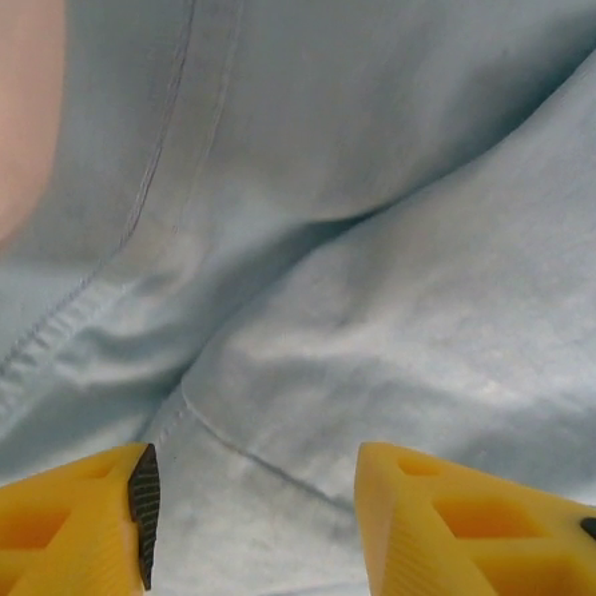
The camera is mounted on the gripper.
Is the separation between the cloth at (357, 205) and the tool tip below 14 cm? yes
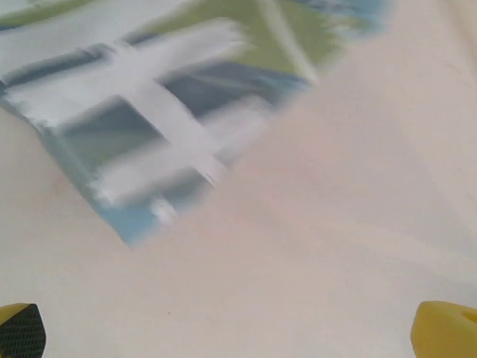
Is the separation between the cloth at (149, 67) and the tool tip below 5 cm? no
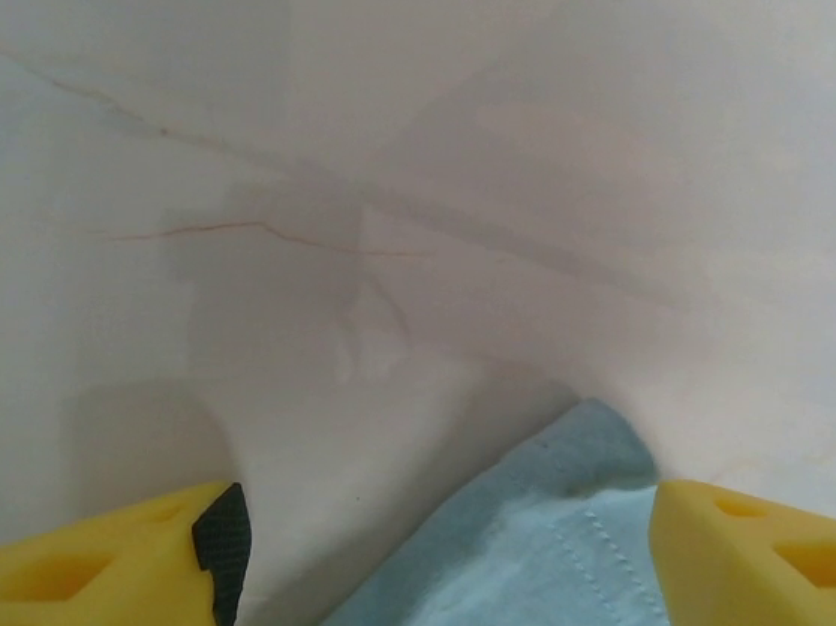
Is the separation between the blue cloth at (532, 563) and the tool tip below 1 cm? no
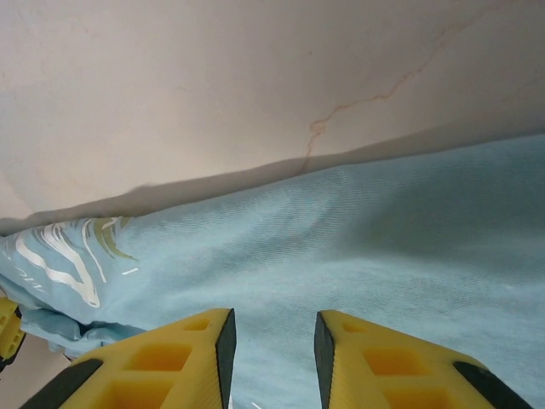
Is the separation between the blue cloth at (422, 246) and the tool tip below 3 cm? no
